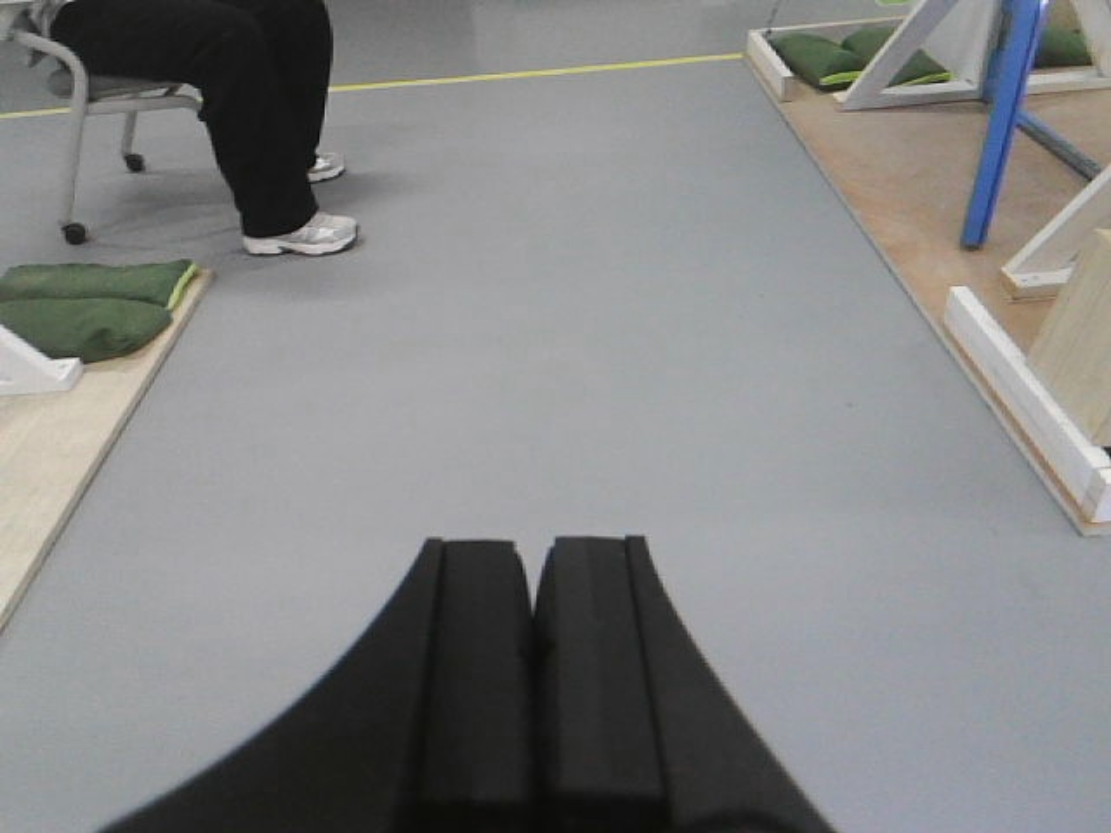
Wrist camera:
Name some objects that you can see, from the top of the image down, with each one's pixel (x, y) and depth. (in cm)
- blue metal post: [1028, 28]; 157.7 cm
- green sandbag: [867, 42]; 287.6 cm
- green sandbag: [825, 65]; 272.7 cm
- gray rolling chair: [87, 94]; 214.1 cm
- blue metal post: [1037, 134]; 232.1 cm
- white sneaker: [327, 165]; 255.0 cm
- wooden board: [905, 174]; 220.6 cm
- white sneaker: [323, 235]; 214.9 cm
- white wooden frame: [1045, 262]; 169.6 cm
- green sandbag: [160, 283]; 196.0 cm
- green sandbag: [91, 330]; 177.6 cm
- wooden block: [1071, 353]; 130.0 cm
- wooden board: [52, 446]; 157.3 cm
- white wooden frame: [1077, 471]; 125.0 cm

